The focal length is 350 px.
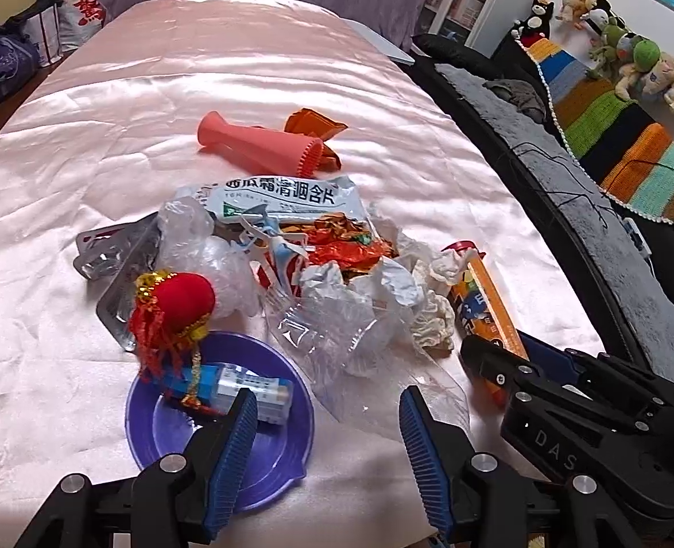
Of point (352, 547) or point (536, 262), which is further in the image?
point (536, 262)

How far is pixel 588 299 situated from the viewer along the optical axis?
75.0 centimetres

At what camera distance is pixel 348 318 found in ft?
0.46

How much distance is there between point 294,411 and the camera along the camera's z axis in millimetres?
140

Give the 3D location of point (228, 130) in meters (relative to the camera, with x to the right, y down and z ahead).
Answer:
(-0.077, -0.106, 0.234)

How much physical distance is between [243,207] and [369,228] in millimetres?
69

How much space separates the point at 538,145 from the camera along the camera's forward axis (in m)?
1.06

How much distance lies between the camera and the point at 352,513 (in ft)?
0.41

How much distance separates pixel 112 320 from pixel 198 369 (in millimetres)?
48

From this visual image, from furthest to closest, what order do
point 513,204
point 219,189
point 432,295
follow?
point 513,204 → point 219,189 → point 432,295

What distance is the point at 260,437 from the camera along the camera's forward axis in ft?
0.44

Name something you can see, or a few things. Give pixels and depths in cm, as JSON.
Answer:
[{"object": "silver-blue lozenge packet", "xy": [282, 196], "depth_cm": 20.3}, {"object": "purple plastic plate", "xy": [170, 437], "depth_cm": 12.3}]

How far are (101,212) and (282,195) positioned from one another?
11.7cm

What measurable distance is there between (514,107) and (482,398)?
1503 mm

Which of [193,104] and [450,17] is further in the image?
[450,17]

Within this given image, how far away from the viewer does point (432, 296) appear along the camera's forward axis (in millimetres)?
170

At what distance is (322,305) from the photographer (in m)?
0.14

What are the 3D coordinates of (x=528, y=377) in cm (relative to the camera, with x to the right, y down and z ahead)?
(8.3, 4.2, 13.1)
